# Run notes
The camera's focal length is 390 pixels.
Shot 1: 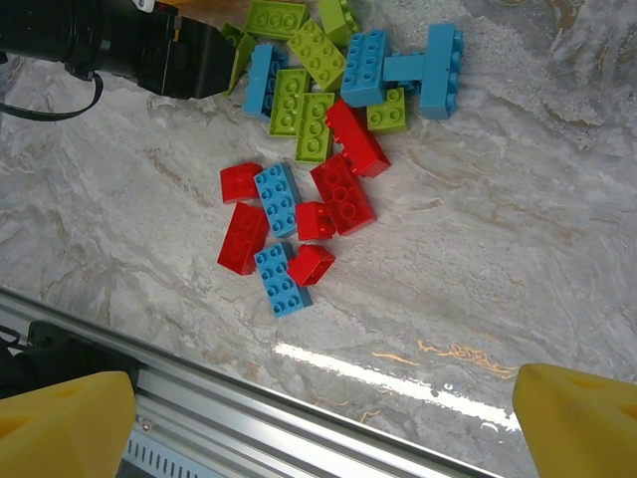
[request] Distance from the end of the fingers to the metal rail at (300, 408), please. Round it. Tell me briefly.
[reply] About 12 in.
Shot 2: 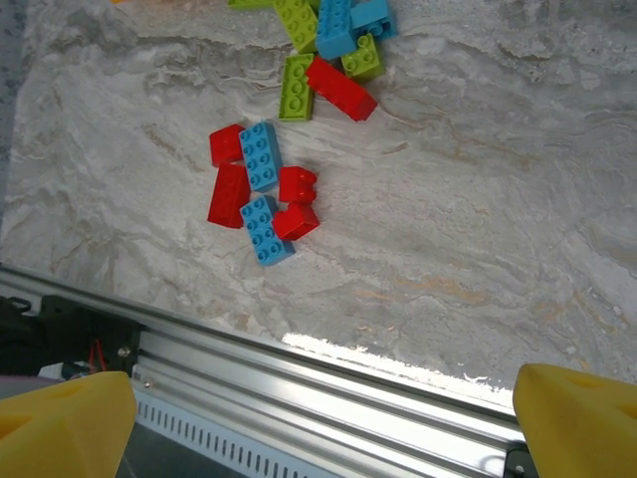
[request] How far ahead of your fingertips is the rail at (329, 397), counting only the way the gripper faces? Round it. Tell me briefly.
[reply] 8 in in the pointing direction.
